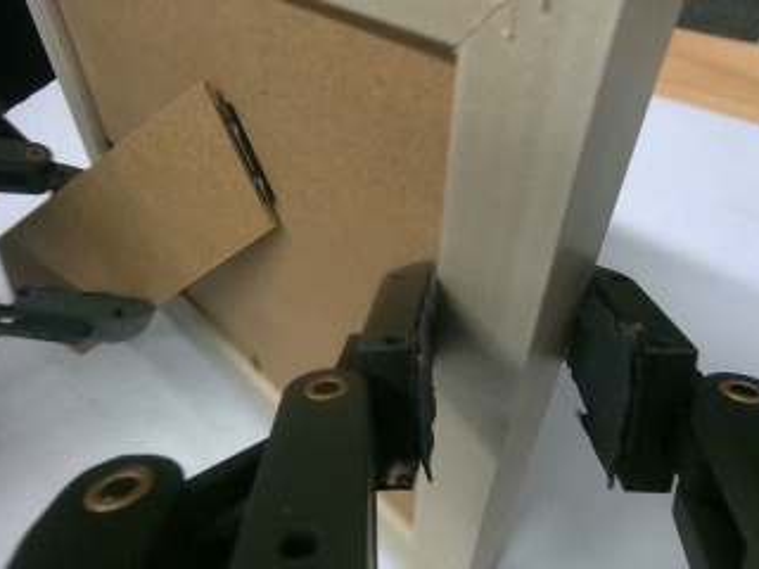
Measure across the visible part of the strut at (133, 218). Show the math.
Real size ≈ 5.1 cm
Endpoints: (97, 163), (180, 289)
Size in the image = √((180 − 97)² + (289 − 163)²) = 151 px
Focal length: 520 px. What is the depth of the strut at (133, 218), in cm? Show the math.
Distance = focal length × real size / size in the image = 520 × 5.1 / 151 = 17.6 cm
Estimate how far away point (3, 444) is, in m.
0.256
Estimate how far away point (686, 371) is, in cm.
7.2
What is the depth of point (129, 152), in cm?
17.1
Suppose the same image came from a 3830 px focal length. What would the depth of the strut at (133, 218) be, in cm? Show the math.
Distance = focal length × real size / size in the image = 3830 × 5.1 / 151 = 129.4 cm
